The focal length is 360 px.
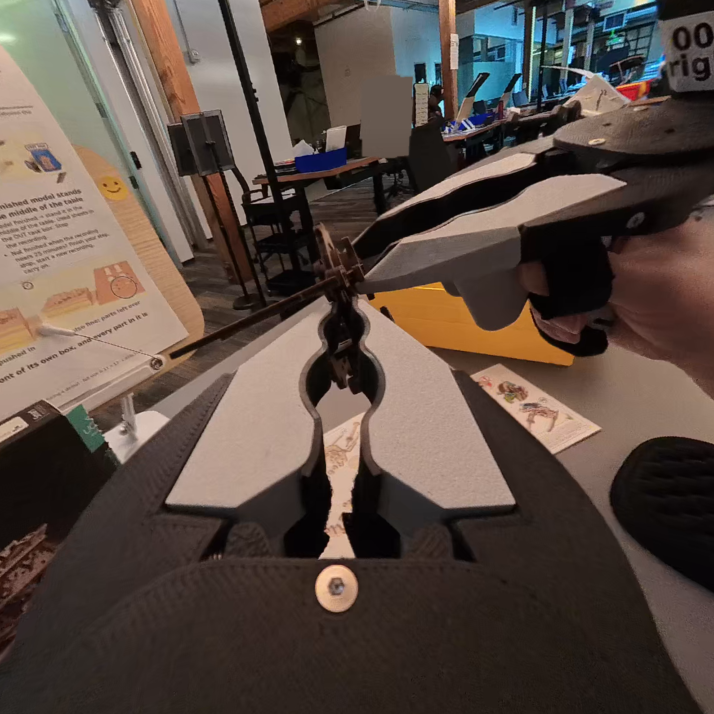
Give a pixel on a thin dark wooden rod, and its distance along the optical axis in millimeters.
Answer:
[245, 322], 150 millimeters

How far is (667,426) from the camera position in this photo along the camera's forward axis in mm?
364

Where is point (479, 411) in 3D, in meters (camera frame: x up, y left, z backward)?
(-0.012, -0.028, -0.085)

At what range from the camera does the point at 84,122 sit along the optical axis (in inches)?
125.16

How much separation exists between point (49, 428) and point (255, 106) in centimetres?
190.8

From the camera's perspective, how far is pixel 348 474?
36.9 centimetres

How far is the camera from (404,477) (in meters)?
0.07

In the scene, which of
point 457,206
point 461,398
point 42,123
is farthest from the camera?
point 42,123

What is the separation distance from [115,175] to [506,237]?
0.40 m

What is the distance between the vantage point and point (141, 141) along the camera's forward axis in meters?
3.36

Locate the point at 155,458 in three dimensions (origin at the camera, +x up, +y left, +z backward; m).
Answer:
(-0.020, 0.041, -0.074)

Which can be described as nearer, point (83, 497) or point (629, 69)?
point (83, 497)

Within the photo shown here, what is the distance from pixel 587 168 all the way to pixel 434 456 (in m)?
0.15

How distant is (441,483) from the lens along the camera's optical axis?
7.0cm

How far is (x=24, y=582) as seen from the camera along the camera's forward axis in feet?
0.81

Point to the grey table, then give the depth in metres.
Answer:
(645, 400), 0.396 metres

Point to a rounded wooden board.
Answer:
[172, 267]

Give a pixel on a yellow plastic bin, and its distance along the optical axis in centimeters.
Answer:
[454,321], 49.4 centimeters

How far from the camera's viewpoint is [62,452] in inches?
9.73

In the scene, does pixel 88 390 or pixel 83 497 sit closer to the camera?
pixel 83 497

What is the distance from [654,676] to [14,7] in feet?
15.87
